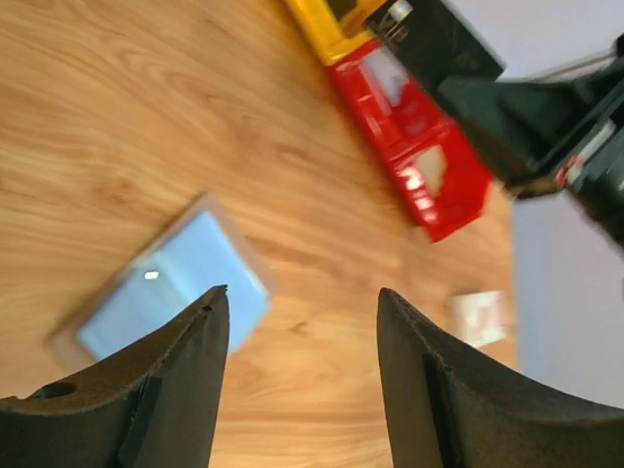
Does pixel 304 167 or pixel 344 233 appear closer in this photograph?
pixel 304 167

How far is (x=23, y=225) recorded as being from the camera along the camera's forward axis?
0.279 meters

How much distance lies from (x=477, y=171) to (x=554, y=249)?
318 mm

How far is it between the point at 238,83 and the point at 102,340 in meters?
0.239

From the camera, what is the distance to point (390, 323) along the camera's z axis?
125mm

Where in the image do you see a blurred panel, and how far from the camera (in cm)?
(159,291), 32.9 cm

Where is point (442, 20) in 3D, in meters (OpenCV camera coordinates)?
(0.084, -0.137, 0.314)

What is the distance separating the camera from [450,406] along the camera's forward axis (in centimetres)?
7.4

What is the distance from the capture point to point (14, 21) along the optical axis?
290 mm

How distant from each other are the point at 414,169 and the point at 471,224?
0.790 ft

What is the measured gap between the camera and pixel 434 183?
0.627 metres

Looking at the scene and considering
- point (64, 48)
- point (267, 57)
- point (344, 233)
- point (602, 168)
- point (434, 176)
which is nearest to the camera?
point (602, 168)

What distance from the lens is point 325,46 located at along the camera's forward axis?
0.465 m

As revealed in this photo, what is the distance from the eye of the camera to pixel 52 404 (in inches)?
2.41

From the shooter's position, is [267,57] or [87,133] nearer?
[87,133]

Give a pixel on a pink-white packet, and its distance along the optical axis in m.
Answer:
(479, 316), 0.646 m

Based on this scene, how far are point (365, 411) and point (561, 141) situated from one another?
0.318 m

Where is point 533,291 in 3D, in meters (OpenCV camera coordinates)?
(0.386, 0.101, 0.848)

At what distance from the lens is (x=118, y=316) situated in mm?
305
